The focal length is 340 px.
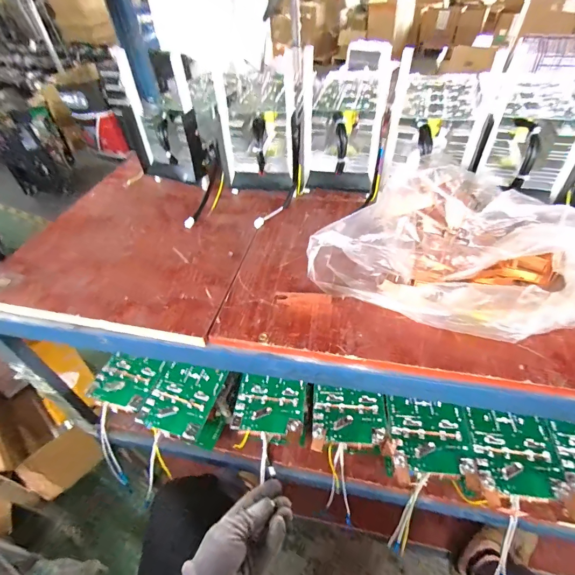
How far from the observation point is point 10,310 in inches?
18.89

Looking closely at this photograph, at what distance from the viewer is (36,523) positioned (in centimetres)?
105.1

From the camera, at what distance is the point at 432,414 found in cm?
58.9

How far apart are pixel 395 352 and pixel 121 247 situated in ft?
1.43

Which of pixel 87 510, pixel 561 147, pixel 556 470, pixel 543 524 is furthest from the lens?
pixel 87 510

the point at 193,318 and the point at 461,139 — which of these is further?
the point at 461,139

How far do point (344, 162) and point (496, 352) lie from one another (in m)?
0.37

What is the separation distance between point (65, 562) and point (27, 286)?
103.9cm

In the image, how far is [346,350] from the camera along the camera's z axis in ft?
1.25

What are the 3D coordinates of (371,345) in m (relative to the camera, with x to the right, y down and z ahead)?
(0.095, 0.065, 0.384)

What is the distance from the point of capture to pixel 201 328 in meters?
0.42

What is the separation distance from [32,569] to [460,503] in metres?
1.21

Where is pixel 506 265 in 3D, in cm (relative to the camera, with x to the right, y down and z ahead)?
(28.7, -2.9, 44.8)

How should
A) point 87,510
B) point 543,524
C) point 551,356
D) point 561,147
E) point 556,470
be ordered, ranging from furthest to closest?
point 87,510 > point 543,524 > point 556,470 > point 561,147 > point 551,356

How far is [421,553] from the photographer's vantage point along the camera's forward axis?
959mm

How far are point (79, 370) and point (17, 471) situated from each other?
407mm

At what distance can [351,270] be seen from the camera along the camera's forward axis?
47.2cm

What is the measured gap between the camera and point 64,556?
1050mm

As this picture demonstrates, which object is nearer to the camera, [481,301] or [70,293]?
[481,301]

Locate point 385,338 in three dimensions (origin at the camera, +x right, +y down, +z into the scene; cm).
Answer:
(11.1, 5.9, 39.0)

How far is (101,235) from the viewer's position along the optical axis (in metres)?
0.56

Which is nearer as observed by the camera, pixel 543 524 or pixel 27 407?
pixel 543 524

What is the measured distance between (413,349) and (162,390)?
0.49 metres
